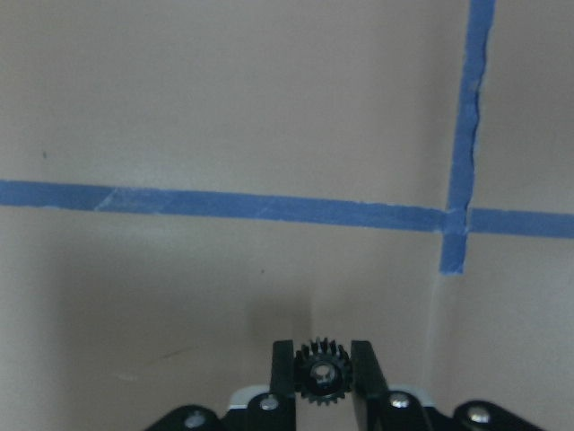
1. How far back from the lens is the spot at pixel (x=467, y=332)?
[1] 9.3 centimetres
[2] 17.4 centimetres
[2] 17.4 centimetres
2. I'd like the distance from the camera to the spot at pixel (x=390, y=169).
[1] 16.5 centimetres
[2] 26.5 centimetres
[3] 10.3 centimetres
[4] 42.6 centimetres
[1] 16.5 centimetres
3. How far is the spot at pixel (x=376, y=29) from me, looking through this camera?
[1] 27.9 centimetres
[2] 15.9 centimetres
[2] 15.9 centimetres
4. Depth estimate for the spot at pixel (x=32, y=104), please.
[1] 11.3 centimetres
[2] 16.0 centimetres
[2] 16.0 centimetres
